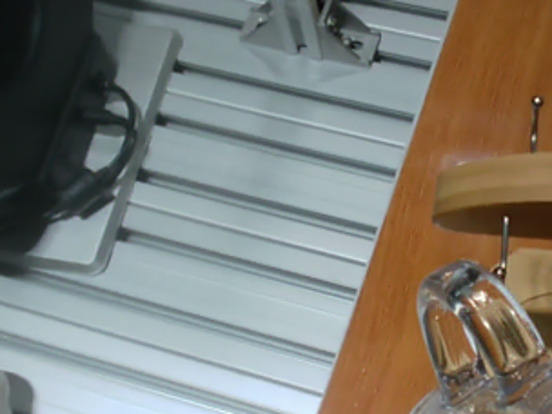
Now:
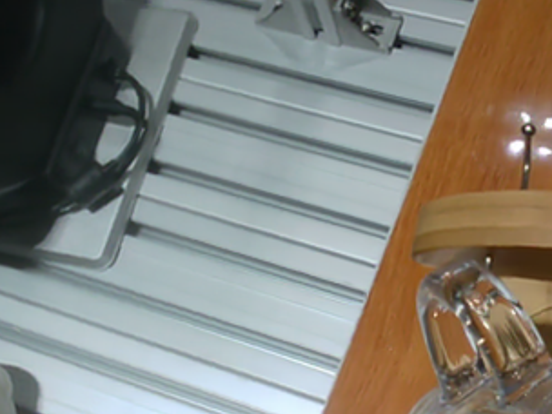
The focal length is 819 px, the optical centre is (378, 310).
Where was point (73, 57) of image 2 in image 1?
[65, 69]
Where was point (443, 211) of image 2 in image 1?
[461, 176]
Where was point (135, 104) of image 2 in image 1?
[124, 113]
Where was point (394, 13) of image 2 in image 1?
[373, 30]
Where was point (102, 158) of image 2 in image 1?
[93, 166]
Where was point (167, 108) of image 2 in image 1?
[155, 119]
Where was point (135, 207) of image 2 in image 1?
[125, 214]
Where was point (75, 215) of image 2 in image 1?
[66, 222]
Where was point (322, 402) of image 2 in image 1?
[319, 395]
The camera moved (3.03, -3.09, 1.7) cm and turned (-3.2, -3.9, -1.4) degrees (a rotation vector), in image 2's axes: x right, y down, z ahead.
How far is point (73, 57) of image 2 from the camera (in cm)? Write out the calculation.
Match in image 1: (65, 69)
Lens distortion: small
With the camera's turn undone = (65, 69) rotated by (3.2, 3.9, 1.4) degrees = (129, 18)
Disparity in x = 129 - 73 = 56 px
Pixels from centre = 129 - 378 = -249 px
Depth = (focal length * move right - pixels from centre * move ahead) / disparity = (819 * 3.03 - (-249) * 1.7) / 56 = (2481.57 - (-423.3)) / 56 = 2904.87 / 56 = 51.9 cm
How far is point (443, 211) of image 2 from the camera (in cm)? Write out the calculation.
Match in image 1: (461, 176)
Lens distortion: small
With the camera's turn undone = (461, 176) rotated by (3.2, 3.9, 1.4) degrees = (523, 130)
Disparity in y = 130 - 211 = -81 px
Pixels from centre = 130 - 310 = -180 px
Depth = (focal length * move down - pixels from centre * move ahead) / disparity = (819 * (-3.09) - (-180) * 1.7) / (-81) = (-2530.71 - (-306)) / (-81) = -2224.71 / (-81) = 27.5 cm
